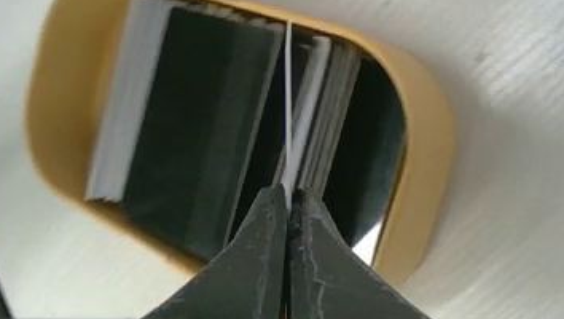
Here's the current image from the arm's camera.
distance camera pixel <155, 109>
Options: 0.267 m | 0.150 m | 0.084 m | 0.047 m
0.267 m
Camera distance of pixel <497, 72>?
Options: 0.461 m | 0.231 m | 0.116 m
0.231 m
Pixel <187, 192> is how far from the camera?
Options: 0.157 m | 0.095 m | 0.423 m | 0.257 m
0.257 m
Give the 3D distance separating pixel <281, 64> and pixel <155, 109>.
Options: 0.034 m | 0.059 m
0.059 m
